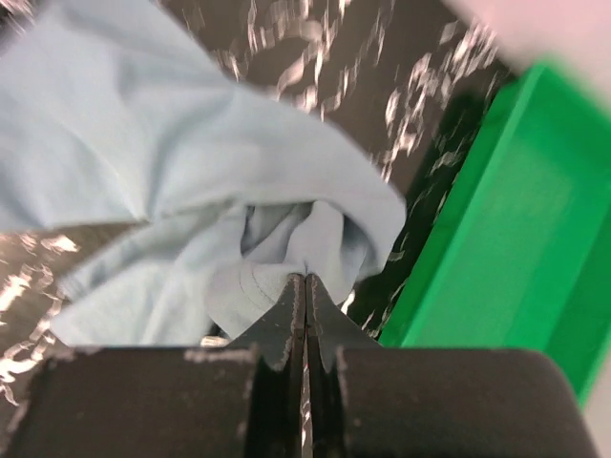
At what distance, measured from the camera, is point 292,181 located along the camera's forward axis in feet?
1.005

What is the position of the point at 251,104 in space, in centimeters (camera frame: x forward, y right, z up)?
(31.4, -4.9, 10.8)

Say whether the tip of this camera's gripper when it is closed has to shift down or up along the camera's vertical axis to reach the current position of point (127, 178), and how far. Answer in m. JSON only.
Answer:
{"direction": "up", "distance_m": 0.062}

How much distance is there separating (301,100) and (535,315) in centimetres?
38.2

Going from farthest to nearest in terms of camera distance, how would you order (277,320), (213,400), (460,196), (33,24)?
(460,196) → (33,24) → (277,320) → (213,400)

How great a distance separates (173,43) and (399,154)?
0.237m

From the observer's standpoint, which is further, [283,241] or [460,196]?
[460,196]

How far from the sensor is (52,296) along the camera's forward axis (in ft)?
1.028

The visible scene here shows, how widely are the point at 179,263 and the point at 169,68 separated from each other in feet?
0.516

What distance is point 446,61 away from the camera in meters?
0.401

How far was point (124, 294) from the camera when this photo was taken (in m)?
0.307

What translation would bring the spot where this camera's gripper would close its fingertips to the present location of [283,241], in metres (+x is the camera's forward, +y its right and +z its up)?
(0.141, -0.019, 0.013)

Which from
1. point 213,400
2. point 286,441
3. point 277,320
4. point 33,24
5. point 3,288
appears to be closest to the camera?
point 213,400

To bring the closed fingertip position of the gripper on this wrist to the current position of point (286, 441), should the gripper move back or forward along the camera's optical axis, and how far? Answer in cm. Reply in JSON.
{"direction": "back", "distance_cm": 8.3}

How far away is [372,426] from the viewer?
30 mm

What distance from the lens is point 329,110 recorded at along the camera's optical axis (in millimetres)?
369

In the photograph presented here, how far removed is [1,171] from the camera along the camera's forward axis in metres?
0.275

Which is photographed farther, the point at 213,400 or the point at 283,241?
the point at 283,241

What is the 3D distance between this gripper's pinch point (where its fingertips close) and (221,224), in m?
0.177

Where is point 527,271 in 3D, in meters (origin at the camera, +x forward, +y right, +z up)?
(0.451, 0.265, -0.047)

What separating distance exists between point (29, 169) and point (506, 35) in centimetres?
46.8

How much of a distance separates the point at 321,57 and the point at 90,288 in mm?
297

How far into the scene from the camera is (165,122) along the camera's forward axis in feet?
0.949

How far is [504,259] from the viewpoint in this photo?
17.34 inches

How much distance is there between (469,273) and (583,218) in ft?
0.601

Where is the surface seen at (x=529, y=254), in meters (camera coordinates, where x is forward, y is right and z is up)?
(0.451, 0.267, -0.026)
